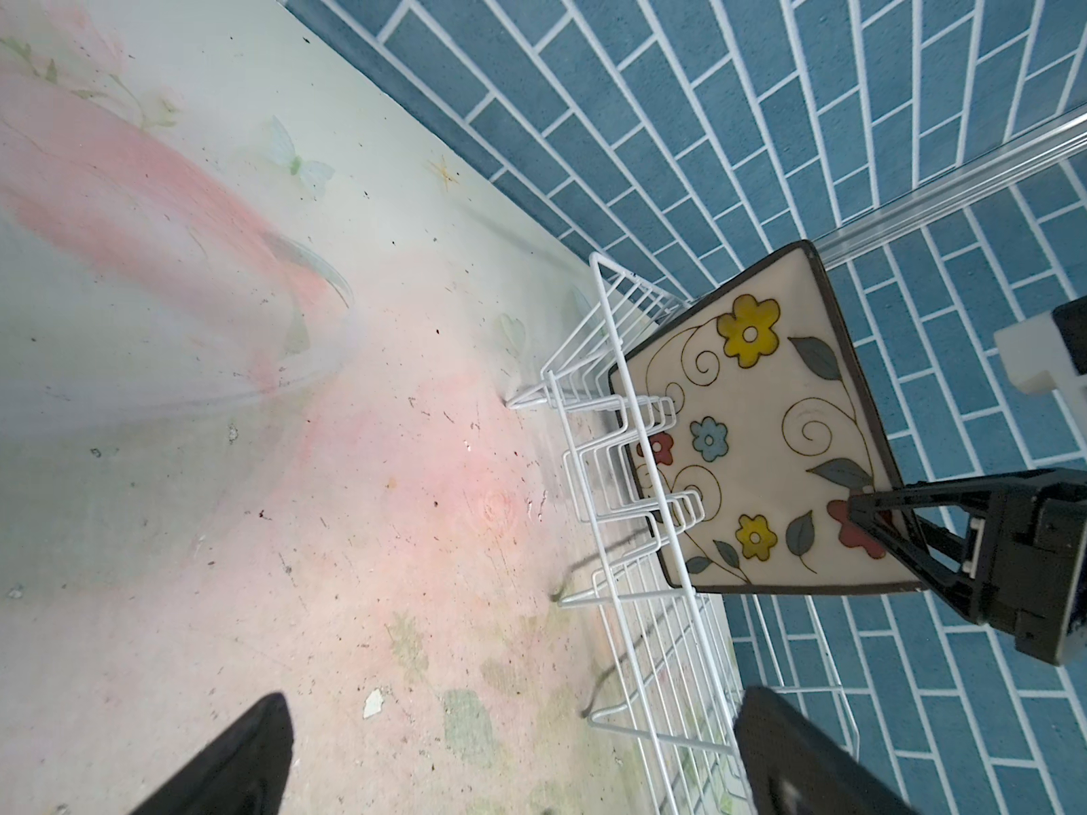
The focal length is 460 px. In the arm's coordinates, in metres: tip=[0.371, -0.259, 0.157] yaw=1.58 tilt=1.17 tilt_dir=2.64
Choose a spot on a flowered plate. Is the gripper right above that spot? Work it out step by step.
Flowered plate: pixel (760, 422)
Going straight down, the gripper lands at: (222, 706)
Error right in the picture ≈ 0.276 m
Error up in the picture ≈ 0.174 m
Picture right, in the arm's axes = (cos(yaw), sin(yaw)) = (cos(1.58), sin(1.58)) = (-0.009, 1.000)
Picture up, in the arm's axes = (-sin(yaw), cos(yaw)) = (-1.000, -0.009)
Move = error right · picture right + error up · picture up = 0.276 · (-0.009, 1.000) + 0.174 · (-1.000, -0.009) = (-0.176, 0.274) m
Goal = tip + move = (0.371, -0.259) + (-0.176, 0.274) = (0.195, 0.015) m
Length of the move = √((-0.176)² + 0.274²) = 0.326 m
Lined up (within 0.02 m)? 0.326 ≥ 0.02, so no
